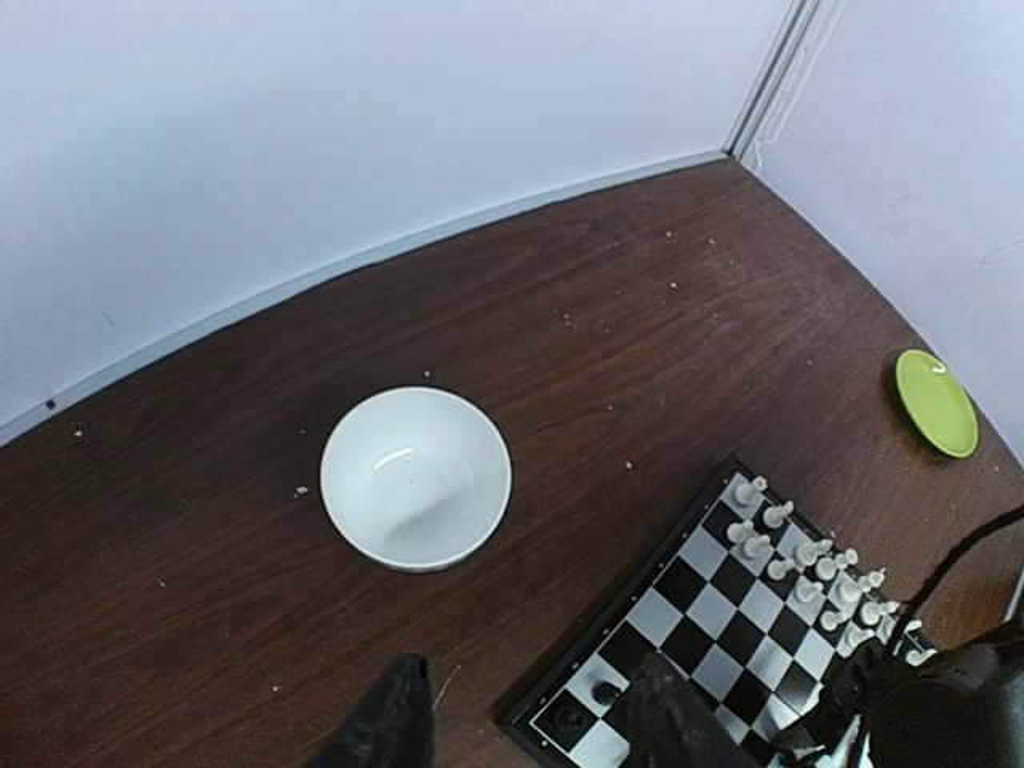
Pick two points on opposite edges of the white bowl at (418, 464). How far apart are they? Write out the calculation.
Physical size ≈ 11.8 cm
Opposite edges: (330, 435), (499, 520)
Apparent size = √((499 − 330)² + (520 − 435)²) = 189 px
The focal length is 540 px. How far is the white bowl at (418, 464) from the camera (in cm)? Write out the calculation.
Distance from the camera = focal length × physical size / apparent size = 540 × 11.8 / 189 = 33.7 cm
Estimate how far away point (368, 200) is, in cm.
46.7
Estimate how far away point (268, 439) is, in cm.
38.0
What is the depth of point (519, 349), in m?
0.47
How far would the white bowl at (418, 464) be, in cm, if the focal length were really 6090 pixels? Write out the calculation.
Distance from the camera = focal length × physical size / apparent size = 6090 × 11.8 / 189 = 380.2 cm
